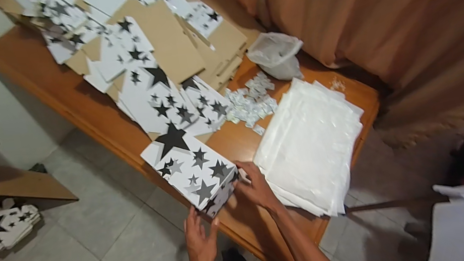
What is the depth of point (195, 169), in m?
0.589
